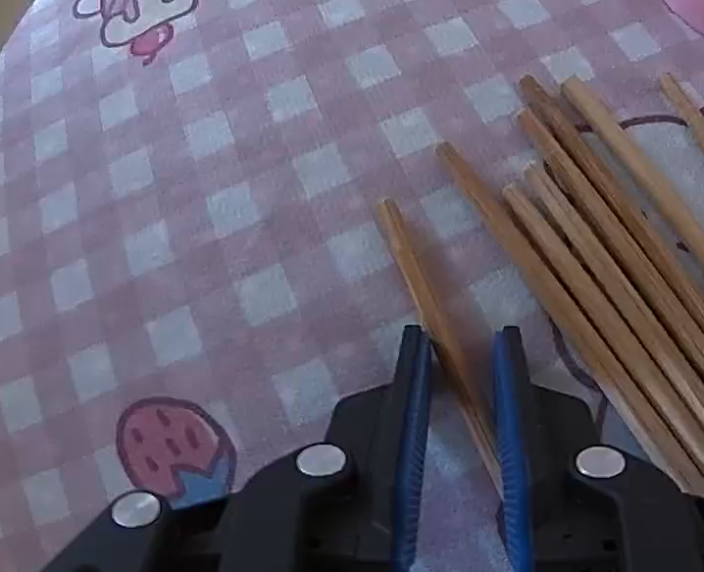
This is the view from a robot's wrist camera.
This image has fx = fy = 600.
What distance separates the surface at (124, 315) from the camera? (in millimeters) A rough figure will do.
Roughly 140 mm.
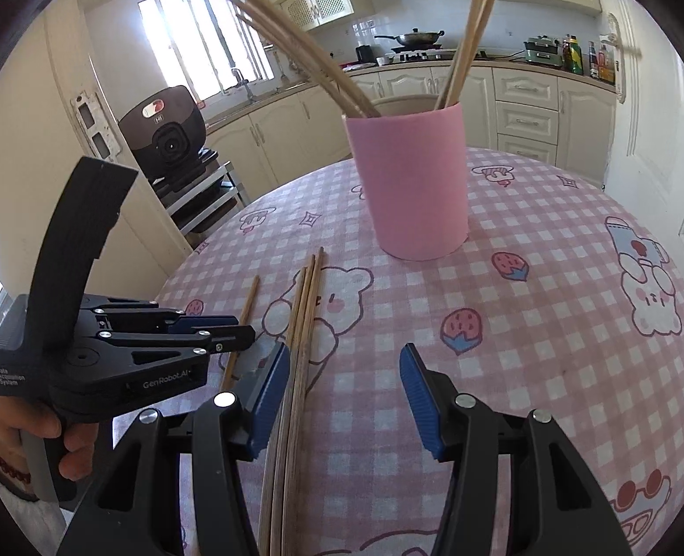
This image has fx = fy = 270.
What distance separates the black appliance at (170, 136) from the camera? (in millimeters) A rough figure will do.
Roughly 605 mm.
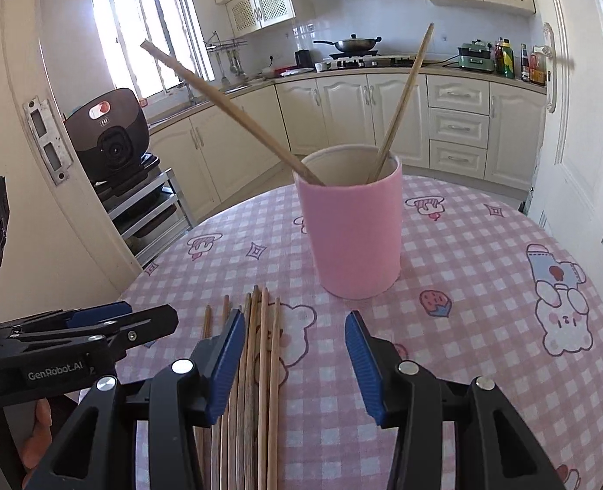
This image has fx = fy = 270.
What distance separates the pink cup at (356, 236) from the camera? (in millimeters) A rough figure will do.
Roughly 182 mm.
